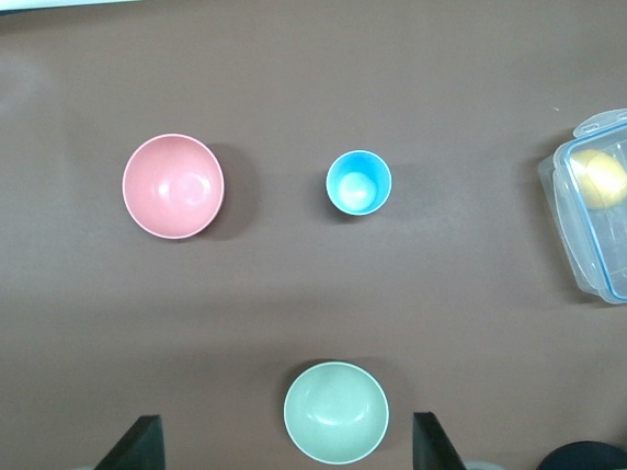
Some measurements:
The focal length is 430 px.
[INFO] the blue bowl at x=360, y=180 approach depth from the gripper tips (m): 0.41
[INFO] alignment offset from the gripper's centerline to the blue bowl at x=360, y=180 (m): 0.07 right / 0.12 up
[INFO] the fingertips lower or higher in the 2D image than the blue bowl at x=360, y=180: lower
